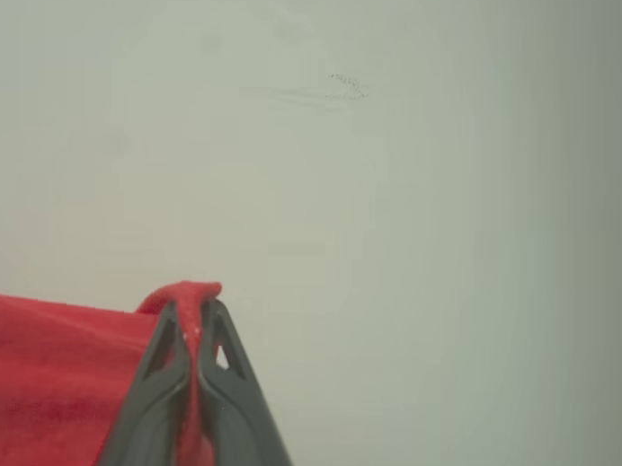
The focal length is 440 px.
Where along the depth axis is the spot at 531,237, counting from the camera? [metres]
~0.344 metres
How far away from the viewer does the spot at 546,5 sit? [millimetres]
~399 millimetres
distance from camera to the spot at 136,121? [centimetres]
~31.4 centimetres
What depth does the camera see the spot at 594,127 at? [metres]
~0.380 metres
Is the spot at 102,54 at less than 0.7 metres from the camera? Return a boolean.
true
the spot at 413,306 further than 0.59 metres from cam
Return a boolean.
false
